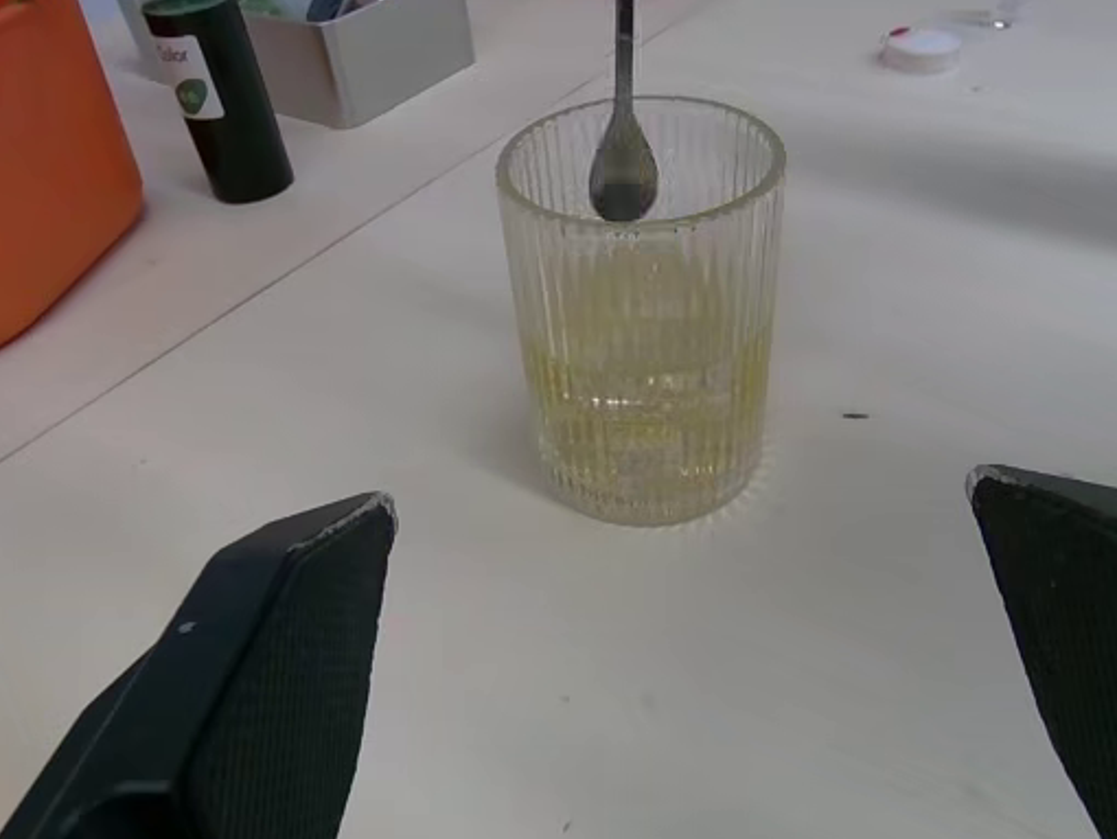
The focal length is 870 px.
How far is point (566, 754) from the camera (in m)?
0.194
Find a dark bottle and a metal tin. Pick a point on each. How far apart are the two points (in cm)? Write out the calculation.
Dark bottle: pixel (217, 69), depth ≈ 35.9 cm
Metal tin: pixel (353, 36), depth ≈ 43.2 cm
Gap across the image ≈ 5.9 cm
Depth gap = 43.2 − 35.9 = 7.3 cm
Distance = √(gap across the image² + depth gap²) = √(5.9² + 7.3²) = 9.4 cm
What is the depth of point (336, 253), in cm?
36.9
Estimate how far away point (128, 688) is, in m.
0.062
